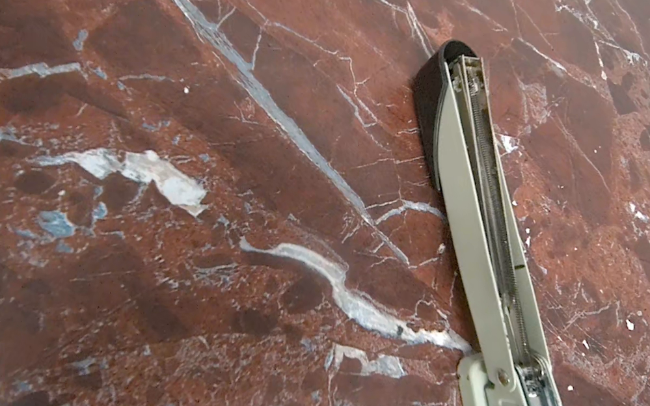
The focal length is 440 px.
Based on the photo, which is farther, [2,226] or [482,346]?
[482,346]

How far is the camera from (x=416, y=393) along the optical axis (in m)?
0.187

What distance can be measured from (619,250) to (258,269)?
0.228 m

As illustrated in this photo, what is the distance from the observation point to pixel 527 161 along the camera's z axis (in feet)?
0.819

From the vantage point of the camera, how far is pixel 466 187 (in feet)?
0.644

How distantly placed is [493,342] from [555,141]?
13.9 centimetres

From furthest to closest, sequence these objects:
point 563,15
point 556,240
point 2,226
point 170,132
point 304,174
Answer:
point 563,15
point 556,240
point 304,174
point 170,132
point 2,226

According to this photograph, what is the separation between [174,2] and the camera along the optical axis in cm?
18.1

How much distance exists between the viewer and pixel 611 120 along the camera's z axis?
0.293 metres

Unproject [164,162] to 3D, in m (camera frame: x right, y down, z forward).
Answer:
(-0.060, -0.014, 0.165)

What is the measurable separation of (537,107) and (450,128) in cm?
9.7

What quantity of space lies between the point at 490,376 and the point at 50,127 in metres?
0.193

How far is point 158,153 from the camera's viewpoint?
0.165m

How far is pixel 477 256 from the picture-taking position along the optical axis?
192mm

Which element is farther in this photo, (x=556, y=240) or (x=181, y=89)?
(x=556, y=240)

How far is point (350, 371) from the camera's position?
17.8 centimetres

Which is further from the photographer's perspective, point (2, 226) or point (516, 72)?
point (516, 72)

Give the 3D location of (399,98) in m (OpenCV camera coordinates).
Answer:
(0.039, -0.050, 0.221)

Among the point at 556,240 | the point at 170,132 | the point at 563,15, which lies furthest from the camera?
the point at 563,15

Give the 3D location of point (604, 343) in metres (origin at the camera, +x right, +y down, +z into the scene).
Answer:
(0.156, 0.073, 0.241)

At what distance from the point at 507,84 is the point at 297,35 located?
0.134m

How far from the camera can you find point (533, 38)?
0.278 m

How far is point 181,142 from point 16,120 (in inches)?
2.07
